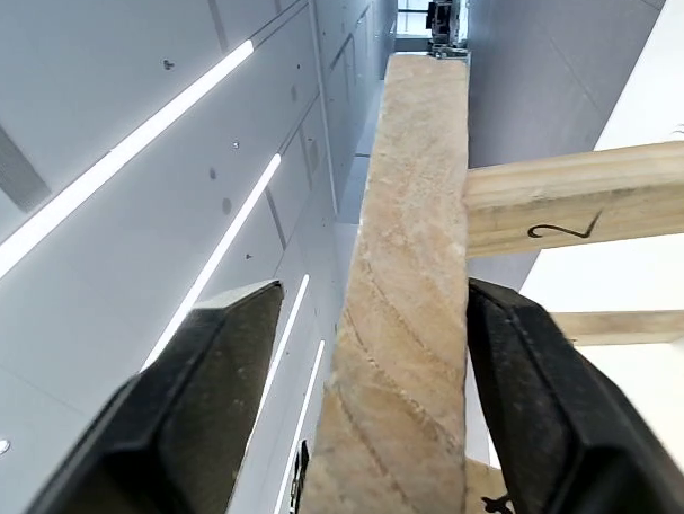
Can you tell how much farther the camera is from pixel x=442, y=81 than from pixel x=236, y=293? 3.1 centimeters
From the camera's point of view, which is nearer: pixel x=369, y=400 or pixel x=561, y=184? pixel x=369, y=400
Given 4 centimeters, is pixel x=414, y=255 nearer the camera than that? nope
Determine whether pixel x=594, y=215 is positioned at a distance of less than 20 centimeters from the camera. yep
